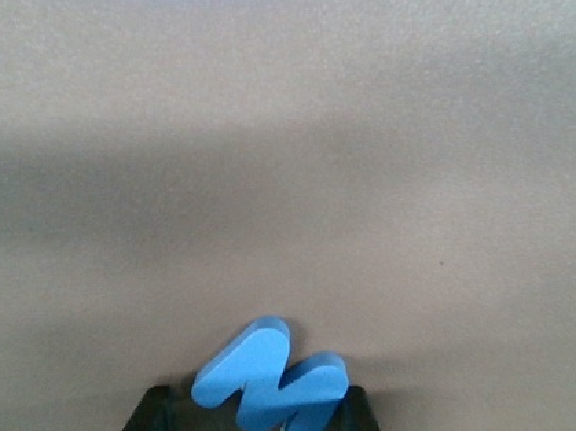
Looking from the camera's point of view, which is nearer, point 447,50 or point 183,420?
point 447,50

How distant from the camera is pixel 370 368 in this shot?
0.15 meters

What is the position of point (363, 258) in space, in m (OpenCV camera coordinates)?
(0.020, 0.011, 0.139)

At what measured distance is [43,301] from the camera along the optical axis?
145 millimetres

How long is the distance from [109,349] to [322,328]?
6.0 centimetres

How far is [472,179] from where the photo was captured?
13.3cm

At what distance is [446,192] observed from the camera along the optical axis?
0.13 meters

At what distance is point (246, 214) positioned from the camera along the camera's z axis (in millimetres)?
137

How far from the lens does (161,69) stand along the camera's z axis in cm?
12.8

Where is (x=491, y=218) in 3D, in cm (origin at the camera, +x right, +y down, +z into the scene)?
(5.2, 0.1, 13.6)

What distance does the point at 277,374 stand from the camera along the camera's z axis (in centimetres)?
13.8

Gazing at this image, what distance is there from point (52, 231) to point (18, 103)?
33 millimetres

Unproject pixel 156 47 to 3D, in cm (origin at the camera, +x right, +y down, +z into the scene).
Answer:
(-3.1, -4.0, 12.6)

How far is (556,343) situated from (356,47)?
0.10 m

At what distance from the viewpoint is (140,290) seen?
5.64 inches

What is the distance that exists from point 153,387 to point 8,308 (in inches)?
1.78

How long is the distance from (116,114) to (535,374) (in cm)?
13.2

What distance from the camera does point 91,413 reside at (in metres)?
0.15

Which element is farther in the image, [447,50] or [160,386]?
[160,386]

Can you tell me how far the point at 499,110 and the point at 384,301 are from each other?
5.7 cm

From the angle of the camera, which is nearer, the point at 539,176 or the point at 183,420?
the point at 539,176
